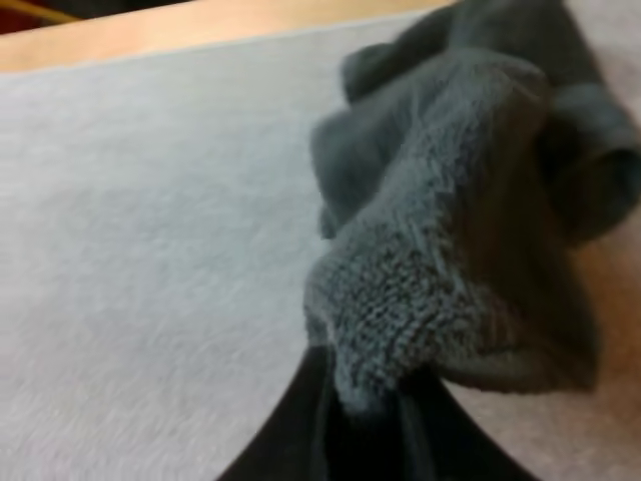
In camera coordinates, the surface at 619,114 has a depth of three hundred forty-four millimetres.
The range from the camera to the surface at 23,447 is four hundred twenty-five millimetres.
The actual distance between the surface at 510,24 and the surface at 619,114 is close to eighty-five millimetres.
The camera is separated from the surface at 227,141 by four hundred seventy-two millimetres.
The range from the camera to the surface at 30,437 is four hundred twenty-six millimetres.
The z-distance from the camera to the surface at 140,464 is three hundred ninety-one millimetres.
